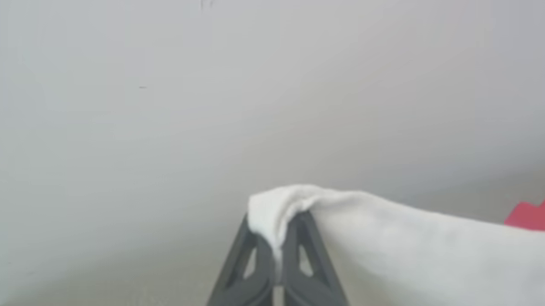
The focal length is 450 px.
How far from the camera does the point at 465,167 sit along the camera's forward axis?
76.3 centimetres

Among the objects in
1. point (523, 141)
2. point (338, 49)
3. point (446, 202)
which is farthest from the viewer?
point (523, 141)

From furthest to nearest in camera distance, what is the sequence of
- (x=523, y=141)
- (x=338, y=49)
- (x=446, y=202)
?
1. (x=523, y=141)
2. (x=338, y=49)
3. (x=446, y=202)

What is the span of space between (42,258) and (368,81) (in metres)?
0.559

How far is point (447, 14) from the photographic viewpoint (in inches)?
25.01

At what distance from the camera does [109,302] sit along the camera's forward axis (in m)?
0.478

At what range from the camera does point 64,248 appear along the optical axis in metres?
0.683

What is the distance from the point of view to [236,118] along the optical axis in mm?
640

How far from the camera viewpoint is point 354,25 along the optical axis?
2.021ft

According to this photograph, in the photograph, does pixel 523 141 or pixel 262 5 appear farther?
pixel 523 141

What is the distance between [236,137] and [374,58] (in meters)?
0.228

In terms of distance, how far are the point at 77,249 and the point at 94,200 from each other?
0.306 feet

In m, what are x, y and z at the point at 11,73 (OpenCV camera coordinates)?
(-0.316, -0.096, 0.560)

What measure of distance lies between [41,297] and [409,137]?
0.560 m

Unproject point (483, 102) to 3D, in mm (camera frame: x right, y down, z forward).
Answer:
(343, -83, 713)

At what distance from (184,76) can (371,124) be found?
0.939ft

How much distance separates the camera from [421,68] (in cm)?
66.3

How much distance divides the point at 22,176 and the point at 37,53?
6.87 inches

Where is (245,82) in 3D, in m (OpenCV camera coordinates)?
(-0.036, -0.095, 0.621)

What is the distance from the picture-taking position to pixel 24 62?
0.558m

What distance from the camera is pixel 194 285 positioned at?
0.479m

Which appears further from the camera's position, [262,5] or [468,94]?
[468,94]
